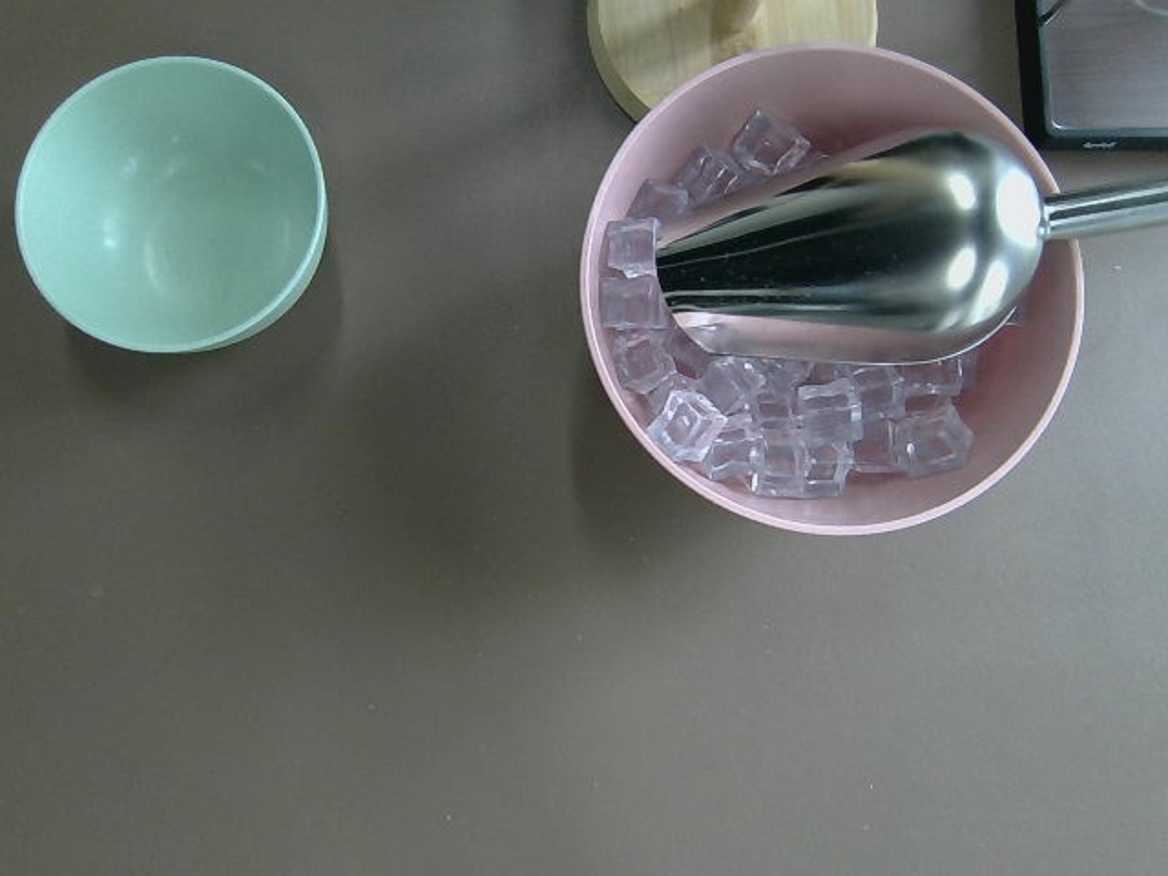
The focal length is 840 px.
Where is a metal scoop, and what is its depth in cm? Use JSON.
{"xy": [895, 254], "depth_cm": 31.8}
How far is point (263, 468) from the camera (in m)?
0.41
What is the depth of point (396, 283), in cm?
42.4
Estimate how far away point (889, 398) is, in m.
0.36
